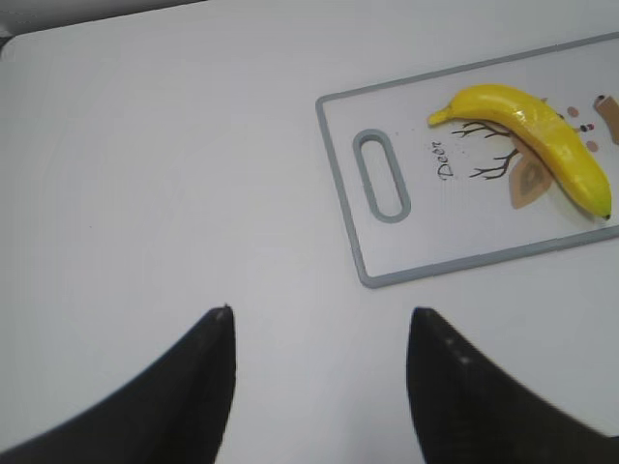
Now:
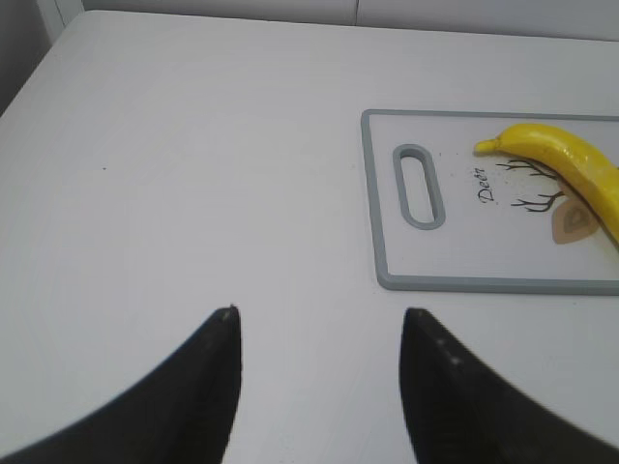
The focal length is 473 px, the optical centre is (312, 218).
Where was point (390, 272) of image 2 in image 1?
[369, 274]
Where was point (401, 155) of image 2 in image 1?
[361, 142]
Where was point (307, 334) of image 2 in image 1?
[309, 350]
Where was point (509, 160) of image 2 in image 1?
[463, 125]
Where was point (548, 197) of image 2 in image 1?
[504, 159]
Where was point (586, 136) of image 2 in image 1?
[537, 76]
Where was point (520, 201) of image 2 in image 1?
[478, 170]
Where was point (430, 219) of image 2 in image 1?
[398, 210]
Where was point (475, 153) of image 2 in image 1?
[430, 125]
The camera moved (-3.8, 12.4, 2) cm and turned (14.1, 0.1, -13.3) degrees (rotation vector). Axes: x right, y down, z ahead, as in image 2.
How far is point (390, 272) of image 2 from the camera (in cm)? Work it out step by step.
Match in image 1: (369, 274)
Lens distortion: small
Corrected for the turn = (369, 274) rotated by (-14.1, -0.1, 13.3) degrees = (342, 410)
Disparity in y = 410 − 272 = 138 px
Pixels from centre = 410 − 218 = 192 px
Depth = (focal length × move down − pixels from centre × move ahead) ÷ disparity = (473 × 12.4 − 192 × 2) ÷ 138 = (5865.2 − 384) ÷ 138 = 5481.2 ÷ 138 = 39.7 cm
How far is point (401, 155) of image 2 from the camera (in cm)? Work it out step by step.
Match in image 1: (361, 142)
Lens distortion: small
Corrected for the turn = (361, 142) rotated by (-14.1, -0.1, 13.3) degrees = (362, 271)
Disparity in y = 271 − 155 = 116 px
Pixels from centre = 271 − 218 = 53 px
Depth = (focal length × move down − pixels from centre × move ahead) ÷ disparity = (473 × 12.4 − 53 × 2) ÷ 116 = (5865.2 − 106) ÷ 116 = 5759.2 ÷ 116 = 49.6 cm
